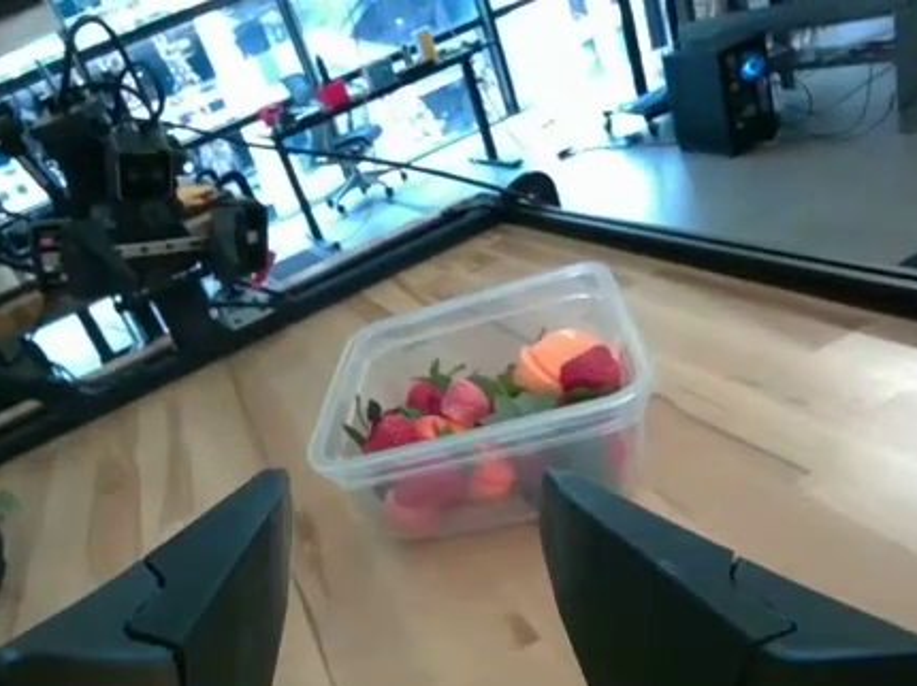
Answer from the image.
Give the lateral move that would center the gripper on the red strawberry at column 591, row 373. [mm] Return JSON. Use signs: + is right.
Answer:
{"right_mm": 109}
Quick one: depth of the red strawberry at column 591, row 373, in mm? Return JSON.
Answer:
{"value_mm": 372}
